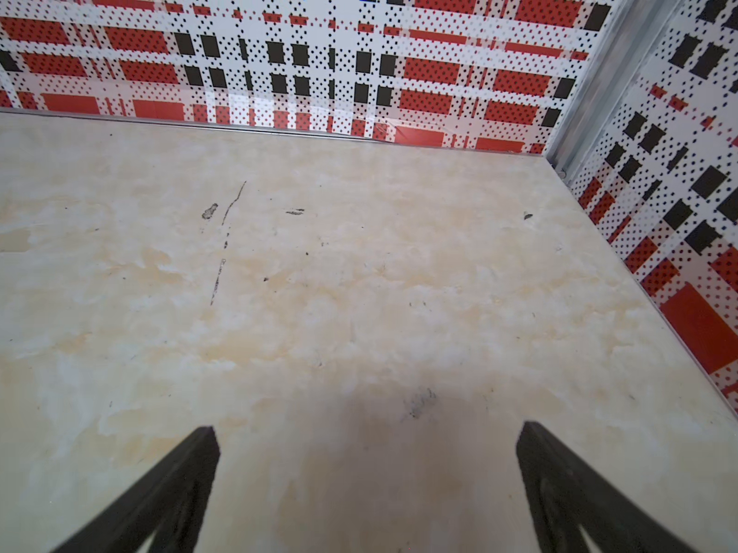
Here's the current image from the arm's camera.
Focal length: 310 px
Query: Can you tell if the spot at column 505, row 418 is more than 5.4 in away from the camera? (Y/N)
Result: Y
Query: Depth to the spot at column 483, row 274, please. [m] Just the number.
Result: 0.260
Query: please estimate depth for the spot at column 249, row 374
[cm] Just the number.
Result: 18.8
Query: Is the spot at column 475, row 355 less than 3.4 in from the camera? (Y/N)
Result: N
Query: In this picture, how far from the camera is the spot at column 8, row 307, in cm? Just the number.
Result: 20.0
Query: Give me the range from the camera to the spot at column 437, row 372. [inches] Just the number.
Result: 7.9
